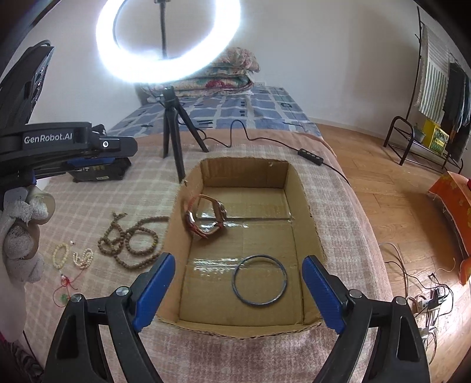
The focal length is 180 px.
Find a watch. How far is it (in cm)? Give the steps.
Pixel: (220, 210)
Opposite edges: (187, 208), (223, 224)
Size in pixels = √((223 − 187)² + (224 − 208)²) = 39 px
Real size ≈ 5.8 cm
Distance = focal length × real size ÷ size in pixels = 180 × 5.8 ÷ 39 = 26.8 cm
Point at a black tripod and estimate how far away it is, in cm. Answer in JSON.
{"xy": [174, 109], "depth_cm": 31.4}
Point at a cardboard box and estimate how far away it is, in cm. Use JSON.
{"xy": [262, 196], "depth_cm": 32.2}
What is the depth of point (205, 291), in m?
0.207
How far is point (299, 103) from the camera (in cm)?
139.0
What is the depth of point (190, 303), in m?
0.196
